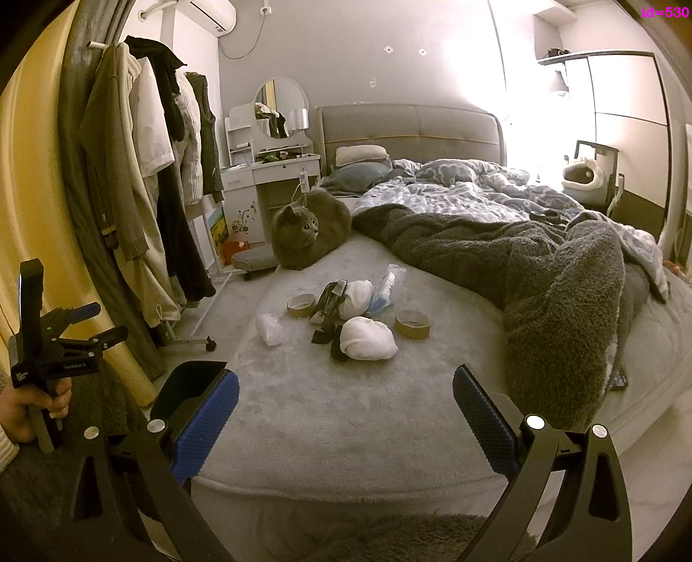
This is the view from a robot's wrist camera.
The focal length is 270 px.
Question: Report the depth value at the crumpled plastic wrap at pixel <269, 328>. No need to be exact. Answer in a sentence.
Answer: The camera's distance to the crumpled plastic wrap at pixel <269, 328> comes out to 38 cm.

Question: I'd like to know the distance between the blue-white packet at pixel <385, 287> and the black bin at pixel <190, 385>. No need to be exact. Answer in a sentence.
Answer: The estimated distance from the black bin at pixel <190, 385> to the blue-white packet at pixel <385, 287> is 57 cm.

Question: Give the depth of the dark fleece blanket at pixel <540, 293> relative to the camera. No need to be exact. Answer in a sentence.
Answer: The dark fleece blanket at pixel <540, 293> appears at a camera distance of 26 cm.

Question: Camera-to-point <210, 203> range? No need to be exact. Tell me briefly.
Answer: The z-distance from the camera to point <210, 203> is 127 cm.

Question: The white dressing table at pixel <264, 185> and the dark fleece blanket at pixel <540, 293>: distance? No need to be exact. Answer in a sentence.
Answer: A string stretched from the white dressing table at pixel <264, 185> to the dark fleece blanket at pixel <540, 293> would measure 196 cm.

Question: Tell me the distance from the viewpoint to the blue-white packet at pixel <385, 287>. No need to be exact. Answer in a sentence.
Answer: The camera is separated from the blue-white packet at pixel <385, 287> by 39 cm.

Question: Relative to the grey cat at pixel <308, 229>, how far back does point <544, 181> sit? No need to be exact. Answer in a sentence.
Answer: Point <544, 181> is more remote from the camera than the grey cat at pixel <308, 229> by 91 cm.

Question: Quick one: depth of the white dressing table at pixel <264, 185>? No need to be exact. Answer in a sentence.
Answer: The white dressing table at pixel <264, 185> has a depth from the camera of 183 cm.

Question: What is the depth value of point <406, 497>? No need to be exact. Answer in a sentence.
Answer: In this image, the depth of point <406, 497> is roughly 18 cm.

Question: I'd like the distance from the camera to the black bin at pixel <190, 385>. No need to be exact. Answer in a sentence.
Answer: Looking through the camera, the black bin at pixel <190, 385> is about 59 cm away.

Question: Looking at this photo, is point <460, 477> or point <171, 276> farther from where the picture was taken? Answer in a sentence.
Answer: Depth comparison of point <460, 477> and point <171, 276>: the farther is point <171, 276>.

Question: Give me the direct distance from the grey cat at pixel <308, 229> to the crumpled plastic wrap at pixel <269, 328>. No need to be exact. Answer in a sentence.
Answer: A string stretched from the grey cat at pixel <308, 229> to the crumpled plastic wrap at pixel <269, 328> would measure 31 cm.

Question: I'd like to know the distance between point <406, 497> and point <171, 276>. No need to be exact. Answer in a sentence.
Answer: Measured point to point, point <406, 497> and point <171, 276> are 96 cm apart.

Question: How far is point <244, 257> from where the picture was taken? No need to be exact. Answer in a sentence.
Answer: From the viewpoint of this photo, point <244, 257> is 161 cm away.

